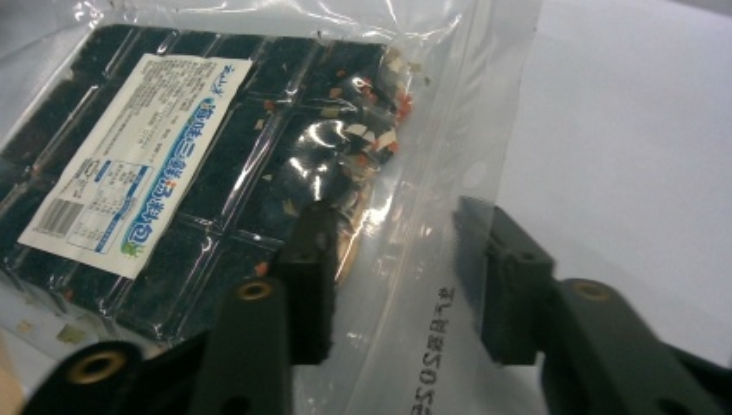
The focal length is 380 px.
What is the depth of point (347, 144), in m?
0.131
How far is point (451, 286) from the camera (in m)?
0.102
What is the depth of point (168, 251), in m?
0.125
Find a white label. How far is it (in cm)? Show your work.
Location: (102, 217)
Edge pixels: (76, 259), (205, 59)
Apparent size = √((205 − 76)² + (259 − 59)²) = 238 px
Physical size ≈ 9.4 cm
Depth = focal length × physical size ÷ apparent size = 380 × 9.4 ÷ 238 = 15.0 cm
